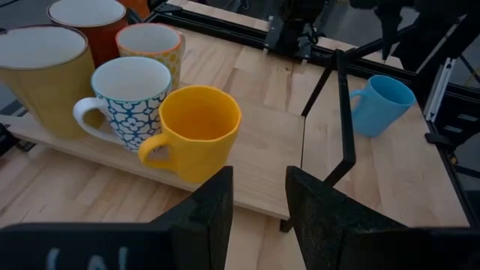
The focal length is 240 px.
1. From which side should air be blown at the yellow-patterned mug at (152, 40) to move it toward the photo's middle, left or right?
Left.
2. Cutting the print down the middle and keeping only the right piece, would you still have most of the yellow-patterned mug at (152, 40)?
No.
